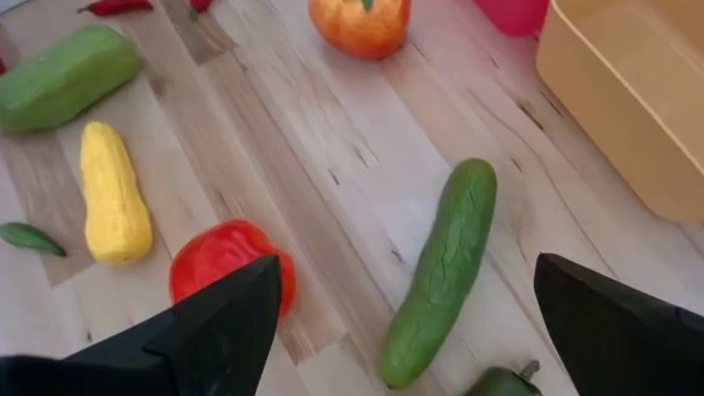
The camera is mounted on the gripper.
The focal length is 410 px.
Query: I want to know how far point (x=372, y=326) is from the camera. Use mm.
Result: 287mm
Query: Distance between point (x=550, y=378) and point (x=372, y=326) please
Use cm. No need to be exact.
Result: 13cm
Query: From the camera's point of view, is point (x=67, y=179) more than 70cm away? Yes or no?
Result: No
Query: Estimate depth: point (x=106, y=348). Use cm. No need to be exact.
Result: 6cm
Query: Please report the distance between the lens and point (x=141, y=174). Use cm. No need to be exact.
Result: 34cm
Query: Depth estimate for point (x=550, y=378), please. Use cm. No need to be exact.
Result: 26cm
